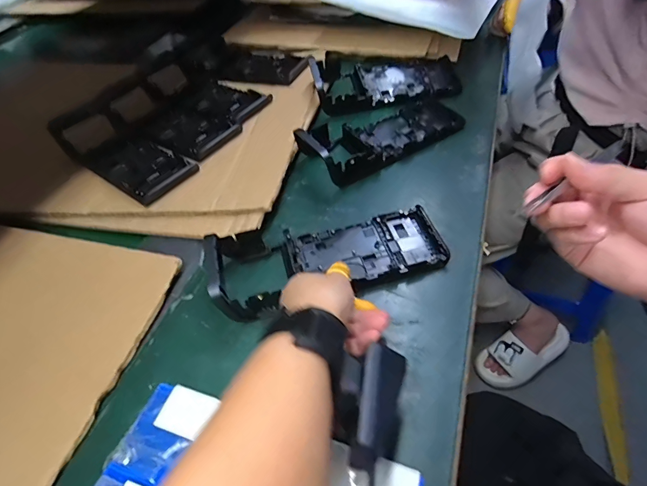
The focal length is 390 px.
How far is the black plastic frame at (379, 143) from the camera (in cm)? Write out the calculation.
Endpoints: (304, 153), (462, 117)
Actual size: about 20.0 cm
Size in pixels = sqrt((462 - 304)^2 + (153 - 117)^2) = 162 px
Depth = focal length * actual size / size in pixels = 390 * 20.0 / 162 = 48.1 cm
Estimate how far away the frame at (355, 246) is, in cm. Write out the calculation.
Endpoints: (206, 286), (448, 247)
Actual size: about 23.4 cm
Size in pixels = sqrt((448 - 206)^2 + (286 - 247)^2) = 245 px
Depth = focal length * actual size / size in pixels = 390 * 23.4 / 245 = 37.2 cm
